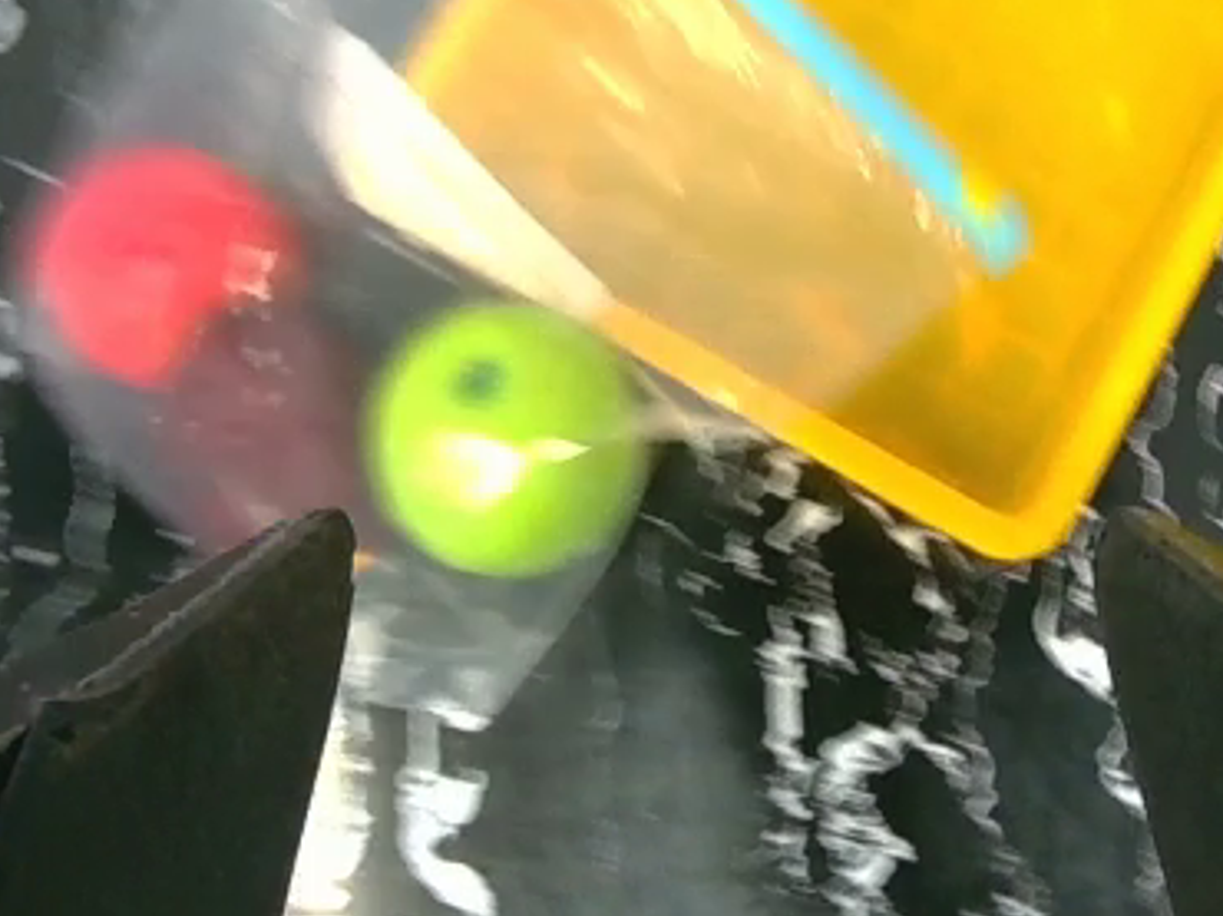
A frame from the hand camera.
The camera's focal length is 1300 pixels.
1. If a detector's box slid from the red fruit @ column 153, row 243 onto the lime green round fruit @ column 507, row 461 by mistake, did it slide left or right?
1) right
2) left
1
2. If this image were projected onto a thin screen and watched from behind the screen, would the red fruit @ column 153, row 243 appear to the left or right of the lime green round fruit @ column 507, row 461?
1) right
2) left
1
